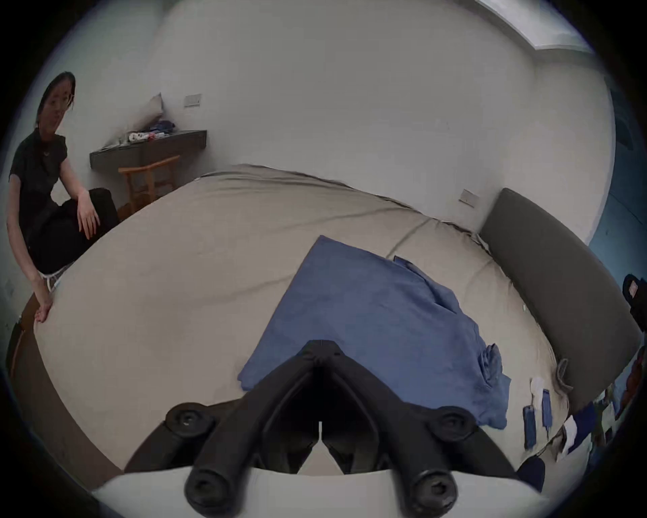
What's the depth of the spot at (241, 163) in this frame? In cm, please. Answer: Roughly 118.6 centimetres.
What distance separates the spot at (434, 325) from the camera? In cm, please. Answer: Looks like 42.5 centimetres.
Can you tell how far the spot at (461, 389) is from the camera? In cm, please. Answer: 28.5 centimetres.
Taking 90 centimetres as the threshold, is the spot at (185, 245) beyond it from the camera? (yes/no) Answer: no
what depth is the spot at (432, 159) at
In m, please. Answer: 1.022 metres, roughly.
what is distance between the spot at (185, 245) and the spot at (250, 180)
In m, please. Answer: Looks like 0.620 metres.
